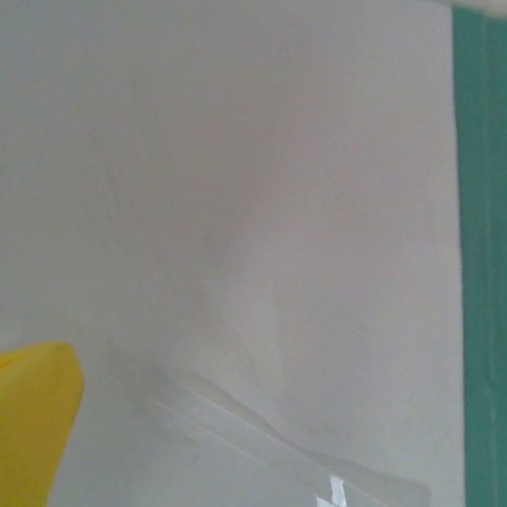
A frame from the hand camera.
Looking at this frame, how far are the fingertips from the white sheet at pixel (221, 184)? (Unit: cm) About 10.4 centimeters
